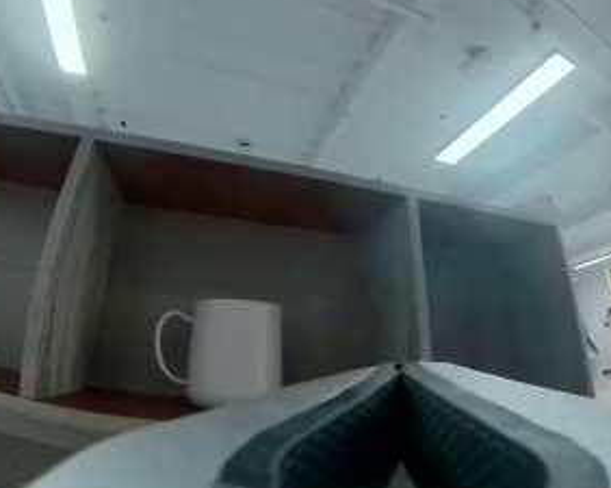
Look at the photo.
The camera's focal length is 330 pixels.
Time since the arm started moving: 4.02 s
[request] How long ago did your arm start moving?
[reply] My arm started moving 4.02 seconds ago.
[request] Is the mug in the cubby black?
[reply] No, it's white.
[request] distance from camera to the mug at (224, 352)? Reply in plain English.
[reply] 0.28 metres from the camera.
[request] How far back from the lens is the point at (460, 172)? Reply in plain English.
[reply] That's 3.19 metres.
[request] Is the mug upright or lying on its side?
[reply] The mug is standing upright.
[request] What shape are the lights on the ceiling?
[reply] The ceiling lights are long, narrow rectangles.
